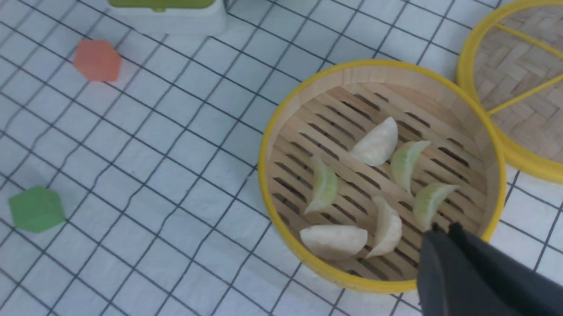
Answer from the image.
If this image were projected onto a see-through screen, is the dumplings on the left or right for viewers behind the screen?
left
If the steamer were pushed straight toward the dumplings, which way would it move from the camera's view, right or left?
right
